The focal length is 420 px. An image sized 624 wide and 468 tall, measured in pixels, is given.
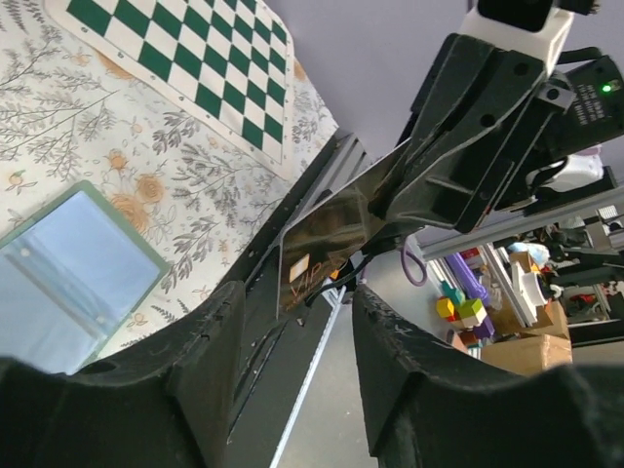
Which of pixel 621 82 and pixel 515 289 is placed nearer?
pixel 621 82

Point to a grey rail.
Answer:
(560, 213)

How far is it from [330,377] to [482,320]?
0.50 meters

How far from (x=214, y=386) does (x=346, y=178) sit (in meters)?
0.65

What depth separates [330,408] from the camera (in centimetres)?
49.3

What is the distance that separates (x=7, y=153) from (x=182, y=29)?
0.954 ft

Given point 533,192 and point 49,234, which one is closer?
point 49,234

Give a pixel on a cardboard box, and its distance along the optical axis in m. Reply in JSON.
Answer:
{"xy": [521, 351], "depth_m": 1.536}

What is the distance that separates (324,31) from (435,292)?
0.55 m

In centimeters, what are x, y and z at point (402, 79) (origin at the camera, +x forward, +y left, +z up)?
(73.3, -15.6, 26.8)

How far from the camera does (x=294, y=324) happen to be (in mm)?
492

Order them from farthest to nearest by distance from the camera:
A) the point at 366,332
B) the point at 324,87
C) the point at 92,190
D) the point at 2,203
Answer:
1. the point at 324,87
2. the point at 92,190
3. the point at 2,203
4. the point at 366,332

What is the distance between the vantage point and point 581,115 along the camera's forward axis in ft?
0.92

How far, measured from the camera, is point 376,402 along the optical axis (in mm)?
103

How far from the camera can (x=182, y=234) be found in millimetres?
411

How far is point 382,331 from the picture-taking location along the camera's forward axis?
0.10 m

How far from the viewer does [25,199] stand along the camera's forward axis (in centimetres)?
30.4

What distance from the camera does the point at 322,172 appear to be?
0.68 meters

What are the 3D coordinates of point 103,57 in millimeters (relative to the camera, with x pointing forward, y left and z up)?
(405, 204, 174)
